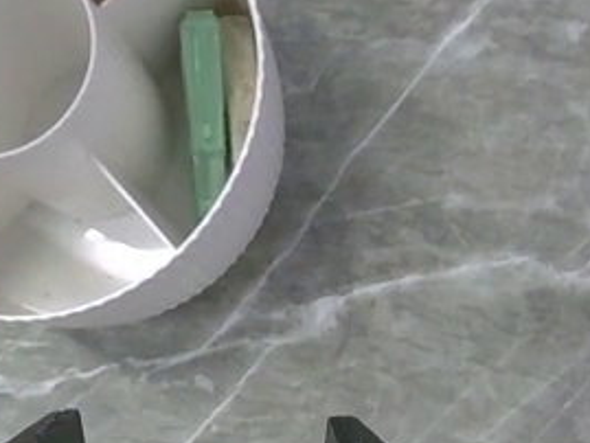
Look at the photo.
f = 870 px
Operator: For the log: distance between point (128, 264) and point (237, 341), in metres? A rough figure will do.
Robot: 0.05 m
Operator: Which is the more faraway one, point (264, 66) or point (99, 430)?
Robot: point (99, 430)
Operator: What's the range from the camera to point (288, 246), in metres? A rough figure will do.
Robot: 0.35 m
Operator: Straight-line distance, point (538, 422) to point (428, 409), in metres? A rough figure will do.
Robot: 0.04 m
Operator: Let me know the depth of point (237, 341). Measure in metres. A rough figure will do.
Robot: 0.34 m
